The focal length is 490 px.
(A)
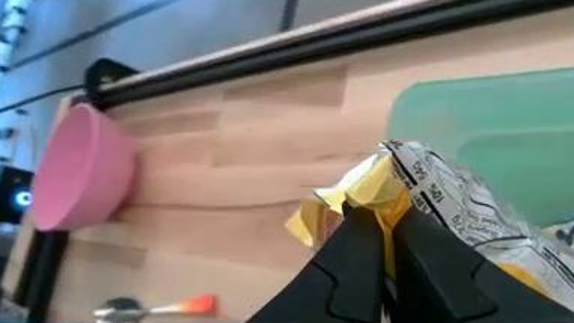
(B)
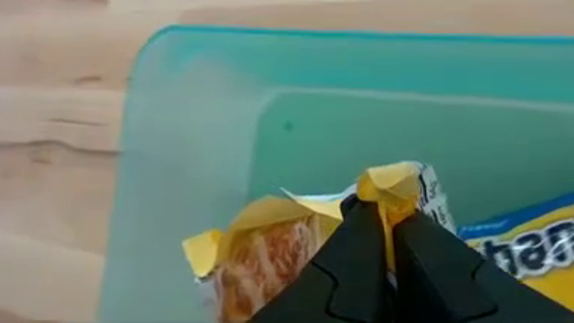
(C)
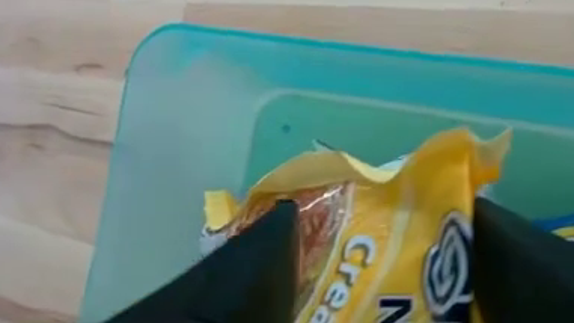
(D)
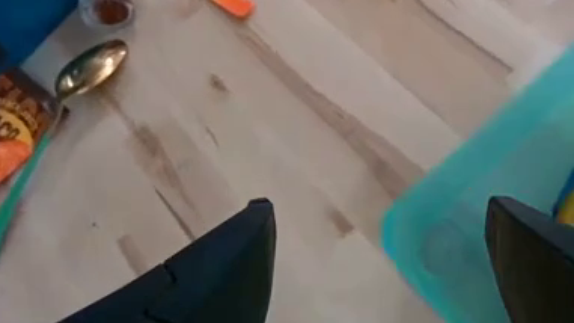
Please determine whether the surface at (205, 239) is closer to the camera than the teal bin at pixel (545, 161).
Yes
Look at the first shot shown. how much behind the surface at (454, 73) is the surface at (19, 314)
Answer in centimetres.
Depth-wise, the surface at (19, 314) exceeds the surface at (454, 73) by 33.8 cm.
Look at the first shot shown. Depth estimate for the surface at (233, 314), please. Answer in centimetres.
The depth of the surface at (233, 314) is 42.8 cm.
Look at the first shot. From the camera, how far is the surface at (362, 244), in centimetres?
The camera sees the surface at (362, 244) at a depth of 8.2 cm.
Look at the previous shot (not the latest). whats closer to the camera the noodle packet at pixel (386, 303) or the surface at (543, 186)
Looking at the noodle packet at pixel (386, 303) and the surface at (543, 186), the camera sits closer to the noodle packet at pixel (386, 303).
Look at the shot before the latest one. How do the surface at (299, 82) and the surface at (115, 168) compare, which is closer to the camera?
Out of the surface at (299, 82) and the surface at (115, 168), closest to the camera is the surface at (299, 82).
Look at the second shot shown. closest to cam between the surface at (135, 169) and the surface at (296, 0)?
Comparing the surface at (135, 169) and the surface at (296, 0), the smaller distance from the camera belongs to the surface at (296, 0).
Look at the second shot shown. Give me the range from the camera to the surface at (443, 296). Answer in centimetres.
The surface at (443, 296) sits 6.5 cm from the camera.
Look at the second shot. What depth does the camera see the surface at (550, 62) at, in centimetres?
The scene depth at the surface at (550, 62) is 16.5 cm.
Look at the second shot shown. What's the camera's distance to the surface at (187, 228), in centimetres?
The camera sees the surface at (187, 228) at a depth of 24.5 cm.
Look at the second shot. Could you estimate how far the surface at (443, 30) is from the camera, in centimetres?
The z-distance from the camera to the surface at (443, 30) is 18.6 cm.
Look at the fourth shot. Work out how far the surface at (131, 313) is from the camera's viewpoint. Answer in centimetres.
Looking through the camera, the surface at (131, 313) is about 6.4 cm away.
